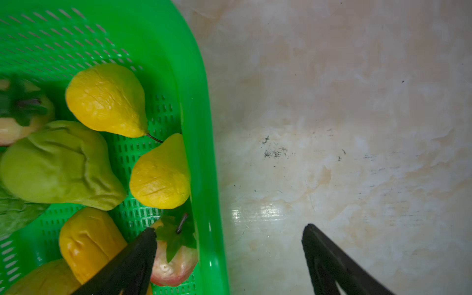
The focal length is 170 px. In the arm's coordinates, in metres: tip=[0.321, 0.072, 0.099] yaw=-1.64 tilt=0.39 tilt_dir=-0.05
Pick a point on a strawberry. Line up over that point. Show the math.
Strawberry: pixel (173, 260)
Spot straight below the gripper: (228, 180)
Gap right in the picture: about -0.046 m
Gap up in the picture: about -0.048 m
Picture right, in the arm's axes = (cos(yaw), sin(yaw)) = (cos(-1.64), sin(-1.64)) = (-0.069, -0.998)
Picture up, in the arm's axes = (-sin(yaw), cos(yaw)) = (0.998, -0.069)
Move = gap right * picture right + gap up * picture up = -0.046 * (-0.069, -0.998) + (-0.048) * (0.998, -0.069) = (-0.045, 0.049) m
Goal = tip + move = (0.321, 0.072) + (-0.045, 0.049) = (0.276, 0.121) m
Length of the move = sqrt((-0.045)^2 + 0.049^2) = 0.067 m
Lined up before moving (within 0.02 m)? 0.067 >= 0.02, so no
